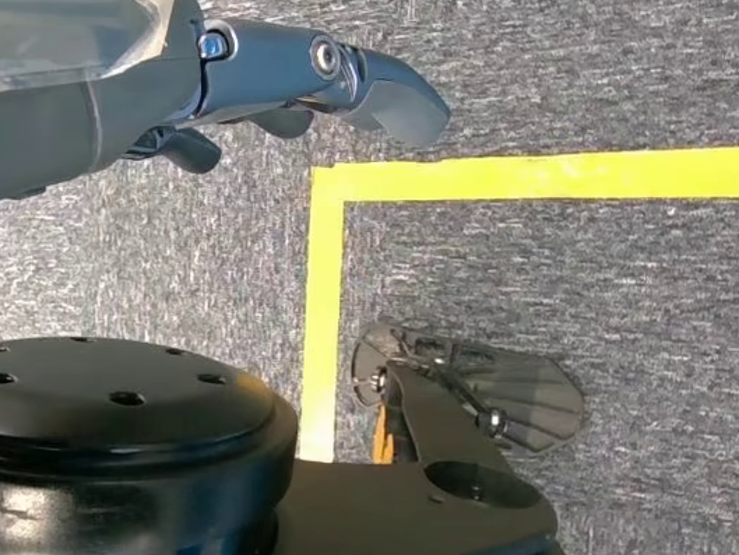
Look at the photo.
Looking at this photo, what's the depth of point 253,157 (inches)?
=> 25.3 in
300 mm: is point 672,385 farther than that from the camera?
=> yes
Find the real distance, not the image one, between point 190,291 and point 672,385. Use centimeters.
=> 47.7 cm
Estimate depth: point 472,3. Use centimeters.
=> 56.8 cm
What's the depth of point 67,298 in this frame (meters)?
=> 0.727 m
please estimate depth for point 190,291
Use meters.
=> 0.668 m
